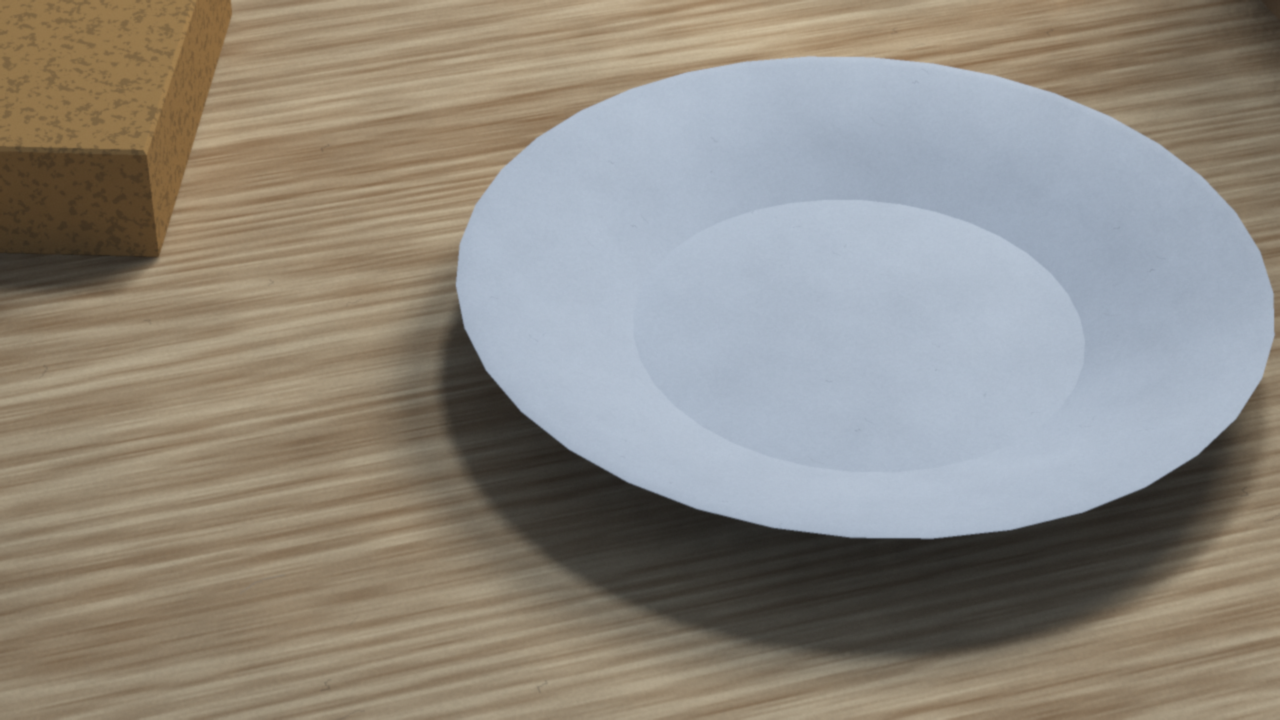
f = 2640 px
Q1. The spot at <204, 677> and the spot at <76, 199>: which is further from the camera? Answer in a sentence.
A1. The more distant is the spot at <76, 199>.

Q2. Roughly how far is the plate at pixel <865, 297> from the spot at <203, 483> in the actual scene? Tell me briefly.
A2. roughly 14.6 centimeters

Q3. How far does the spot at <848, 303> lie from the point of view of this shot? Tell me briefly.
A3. Maybe 56.3 centimeters.

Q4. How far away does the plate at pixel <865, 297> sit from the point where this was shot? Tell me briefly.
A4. About 56.5 centimeters from the camera.

